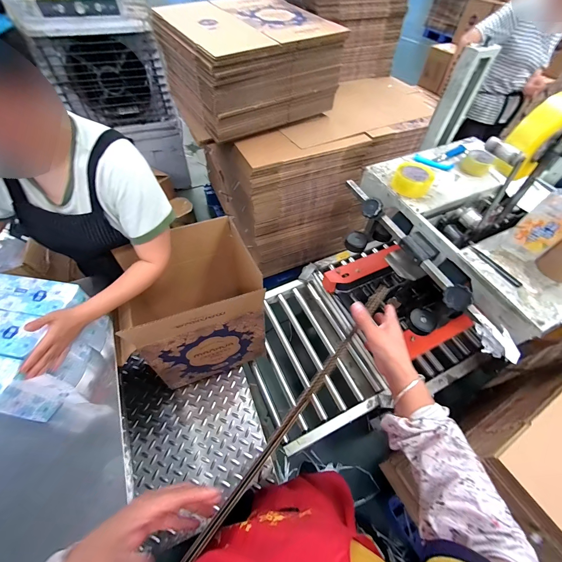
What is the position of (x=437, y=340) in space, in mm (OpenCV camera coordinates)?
(580, 219, 998)

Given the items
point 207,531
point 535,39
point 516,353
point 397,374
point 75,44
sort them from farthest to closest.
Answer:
point 75,44, point 535,39, point 516,353, point 397,374, point 207,531

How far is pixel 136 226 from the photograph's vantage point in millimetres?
626

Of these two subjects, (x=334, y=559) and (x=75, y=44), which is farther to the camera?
(x=75, y=44)

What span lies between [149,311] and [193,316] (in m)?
0.35

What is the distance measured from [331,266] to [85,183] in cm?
100.8

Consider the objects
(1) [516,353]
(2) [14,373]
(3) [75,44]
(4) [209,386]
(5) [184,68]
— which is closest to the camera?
(2) [14,373]

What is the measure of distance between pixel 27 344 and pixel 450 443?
2.414ft

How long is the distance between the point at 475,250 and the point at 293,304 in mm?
763

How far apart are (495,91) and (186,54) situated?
153.6cm

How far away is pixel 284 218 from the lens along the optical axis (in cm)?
138.0

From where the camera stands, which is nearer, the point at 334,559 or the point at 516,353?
the point at 334,559

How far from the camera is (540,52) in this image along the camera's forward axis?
50.65 inches

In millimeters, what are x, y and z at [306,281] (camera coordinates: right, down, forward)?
(119, 4, 1252)

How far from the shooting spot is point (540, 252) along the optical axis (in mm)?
700

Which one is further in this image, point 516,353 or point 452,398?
point 452,398

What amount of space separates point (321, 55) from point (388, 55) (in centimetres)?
77.3

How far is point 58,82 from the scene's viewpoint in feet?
4.92

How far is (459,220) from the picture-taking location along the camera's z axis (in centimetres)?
87.5

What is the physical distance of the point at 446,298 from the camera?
69.8 cm

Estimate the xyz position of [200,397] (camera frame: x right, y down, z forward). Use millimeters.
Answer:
(-272, 393, 908)

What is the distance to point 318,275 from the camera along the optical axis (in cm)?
128.6

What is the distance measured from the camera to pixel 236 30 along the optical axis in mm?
997
